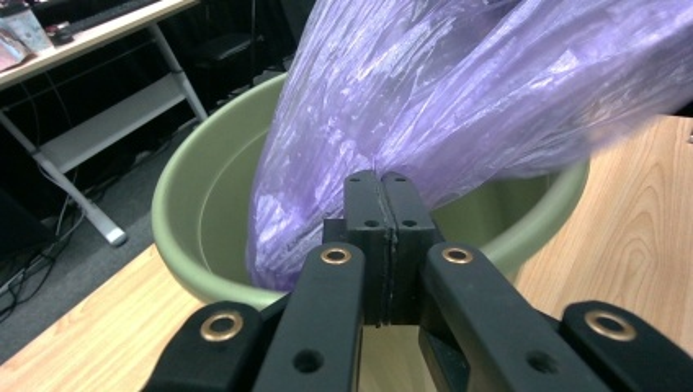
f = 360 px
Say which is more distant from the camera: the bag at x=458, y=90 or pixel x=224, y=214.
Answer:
pixel x=224, y=214
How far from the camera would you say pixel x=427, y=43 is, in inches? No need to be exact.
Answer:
about 6 in
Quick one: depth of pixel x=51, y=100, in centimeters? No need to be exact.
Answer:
about 160 cm
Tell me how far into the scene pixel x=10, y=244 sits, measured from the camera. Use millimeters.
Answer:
about 1391 mm
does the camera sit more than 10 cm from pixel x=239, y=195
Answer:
yes
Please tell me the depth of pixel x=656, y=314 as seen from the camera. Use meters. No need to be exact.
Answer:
about 0.27 m
